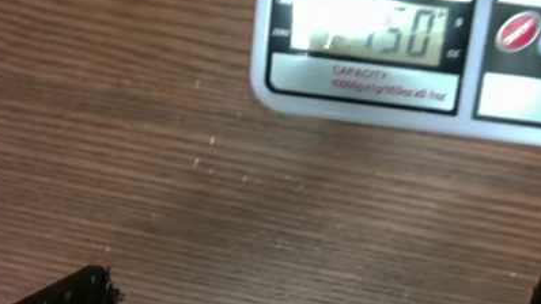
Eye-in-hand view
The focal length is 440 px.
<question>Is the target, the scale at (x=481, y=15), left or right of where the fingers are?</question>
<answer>right</answer>
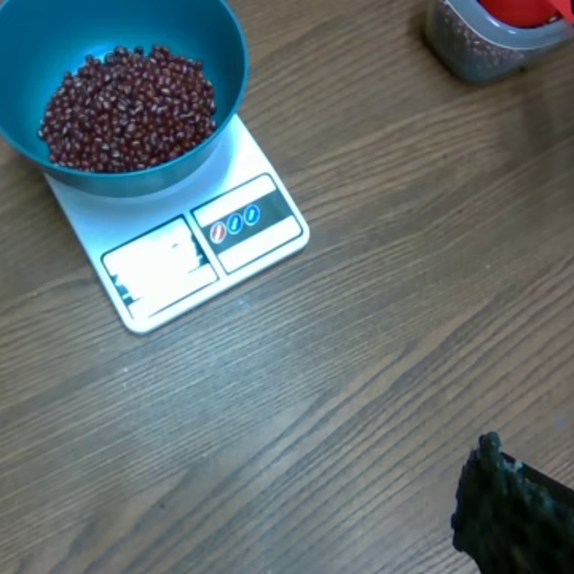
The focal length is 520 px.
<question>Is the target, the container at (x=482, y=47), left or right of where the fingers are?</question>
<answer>right</answer>
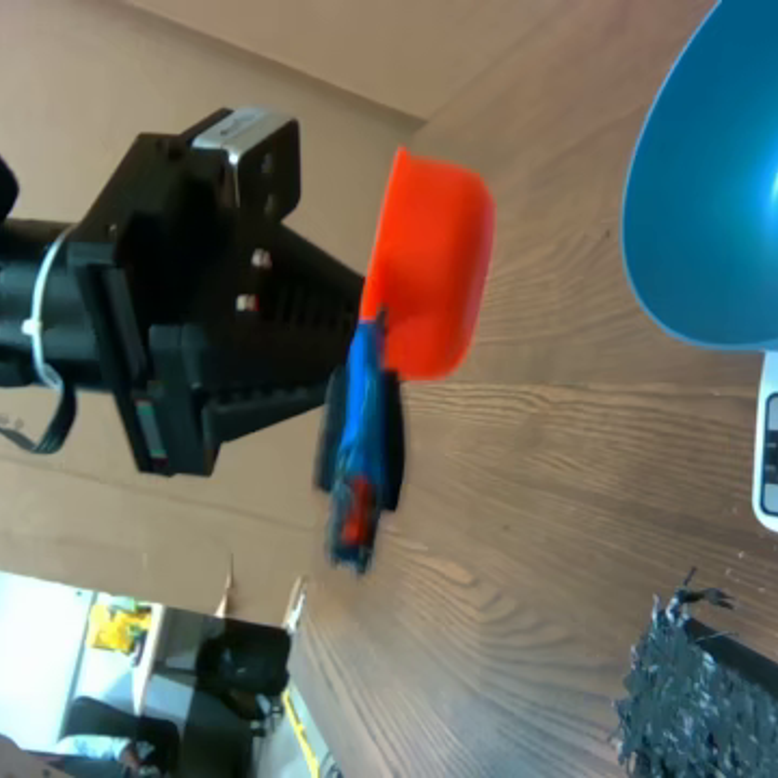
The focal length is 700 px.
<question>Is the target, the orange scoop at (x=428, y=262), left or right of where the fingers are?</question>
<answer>right</answer>
